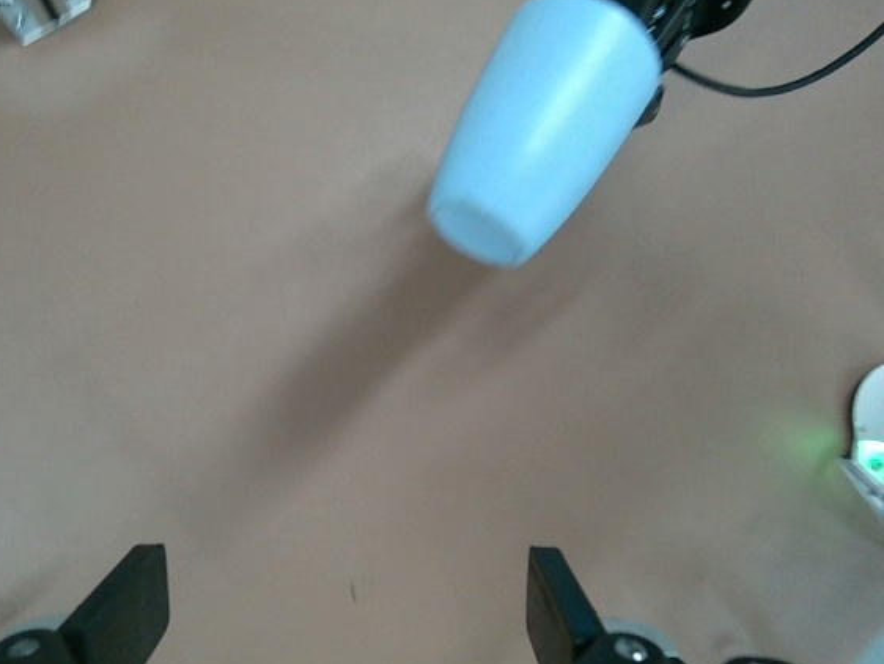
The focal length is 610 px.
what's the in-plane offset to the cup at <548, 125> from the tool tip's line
The move is 0.100 m right and 0.173 m up.
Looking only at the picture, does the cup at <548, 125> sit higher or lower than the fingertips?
The cup at <548, 125> is higher in the picture.
